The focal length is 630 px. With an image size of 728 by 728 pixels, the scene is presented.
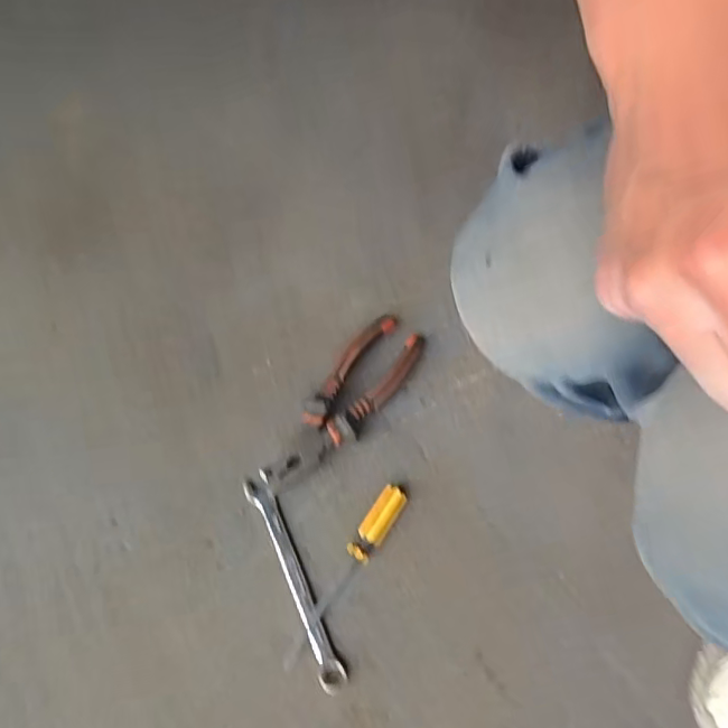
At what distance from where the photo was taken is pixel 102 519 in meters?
0.53

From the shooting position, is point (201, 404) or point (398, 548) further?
point (201, 404)

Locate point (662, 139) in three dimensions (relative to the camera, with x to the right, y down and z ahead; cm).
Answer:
(7.5, -5.6, 16.4)

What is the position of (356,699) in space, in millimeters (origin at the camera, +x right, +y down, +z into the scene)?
(-6, 264, 484)

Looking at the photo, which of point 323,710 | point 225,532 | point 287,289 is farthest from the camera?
point 287,289

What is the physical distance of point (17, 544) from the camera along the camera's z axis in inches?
20.46

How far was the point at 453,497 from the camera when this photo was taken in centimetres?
54.8

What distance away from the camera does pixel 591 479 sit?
0.56 m

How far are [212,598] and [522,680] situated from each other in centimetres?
26.1

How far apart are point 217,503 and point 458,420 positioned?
0.23 metres

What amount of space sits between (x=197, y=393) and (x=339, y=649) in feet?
0.85

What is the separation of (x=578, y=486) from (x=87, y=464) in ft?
1.43

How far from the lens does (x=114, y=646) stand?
497 millimetres

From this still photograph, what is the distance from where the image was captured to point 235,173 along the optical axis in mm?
643

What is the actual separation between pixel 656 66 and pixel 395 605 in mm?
439

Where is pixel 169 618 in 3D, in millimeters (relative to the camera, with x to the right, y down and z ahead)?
(-160, 210, 506)

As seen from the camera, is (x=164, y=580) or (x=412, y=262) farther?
(x=412, y=262)

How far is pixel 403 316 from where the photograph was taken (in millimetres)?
614

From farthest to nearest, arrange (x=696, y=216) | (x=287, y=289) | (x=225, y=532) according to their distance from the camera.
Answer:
(x=287, y=289)
(x=225, y=532)
(x=696, y=216)

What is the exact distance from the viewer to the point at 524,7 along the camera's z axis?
760 mm

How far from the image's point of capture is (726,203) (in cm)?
14.1

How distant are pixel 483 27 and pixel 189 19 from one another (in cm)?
36.6
